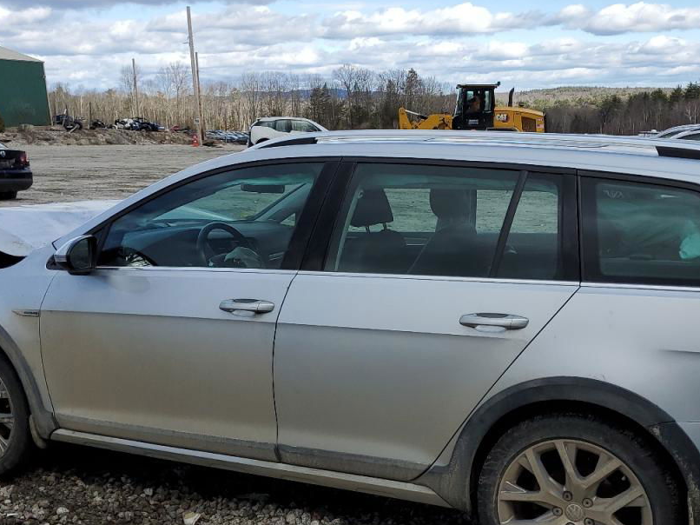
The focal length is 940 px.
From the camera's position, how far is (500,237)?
3500 millimetres

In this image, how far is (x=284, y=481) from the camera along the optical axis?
4676 millimetres

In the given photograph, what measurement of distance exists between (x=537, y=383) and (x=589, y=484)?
403 mm

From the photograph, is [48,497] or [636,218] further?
[48,497]

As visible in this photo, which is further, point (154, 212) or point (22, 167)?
point (22, 167)

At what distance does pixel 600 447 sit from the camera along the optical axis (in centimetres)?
317

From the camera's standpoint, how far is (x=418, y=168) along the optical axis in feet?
12.5

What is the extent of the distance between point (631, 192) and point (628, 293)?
41 centimetres

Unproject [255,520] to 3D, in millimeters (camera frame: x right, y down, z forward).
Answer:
(-426, 1164, 4227)

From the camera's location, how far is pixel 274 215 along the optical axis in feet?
13.7

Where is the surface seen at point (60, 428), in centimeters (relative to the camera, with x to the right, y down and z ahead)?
(-135, 77, 446)

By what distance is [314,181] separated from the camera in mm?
3973

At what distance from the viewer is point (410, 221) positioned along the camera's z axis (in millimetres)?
3793

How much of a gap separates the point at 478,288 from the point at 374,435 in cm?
72

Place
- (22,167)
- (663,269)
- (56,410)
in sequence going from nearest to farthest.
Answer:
(663,269), (56,410), (22,167)

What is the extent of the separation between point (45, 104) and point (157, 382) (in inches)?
2843

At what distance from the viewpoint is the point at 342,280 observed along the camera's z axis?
3.71 m

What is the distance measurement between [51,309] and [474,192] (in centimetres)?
202

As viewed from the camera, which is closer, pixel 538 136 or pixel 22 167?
pixel 538 136

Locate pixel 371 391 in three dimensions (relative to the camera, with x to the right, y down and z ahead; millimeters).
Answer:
(82, 494, 3583)

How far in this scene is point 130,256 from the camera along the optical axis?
4308 mm

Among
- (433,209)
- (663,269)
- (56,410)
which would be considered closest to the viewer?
(663,269)

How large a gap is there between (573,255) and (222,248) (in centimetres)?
161
